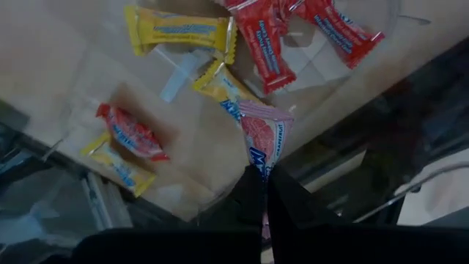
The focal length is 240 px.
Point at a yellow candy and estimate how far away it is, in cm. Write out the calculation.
Location: (157, 26)
Opposite edges: (129, 30), (235, 39)
Apparent span = √((235 - 129)² + (39 - 30)²) = 106 px
Physical span ≈ 5.6 cm
Depth = focal length · physical span / apparent span = 240 · 5.6 / 106 = 12.7 cm
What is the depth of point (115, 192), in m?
0.214
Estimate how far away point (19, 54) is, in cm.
15.0
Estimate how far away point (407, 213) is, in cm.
24.8
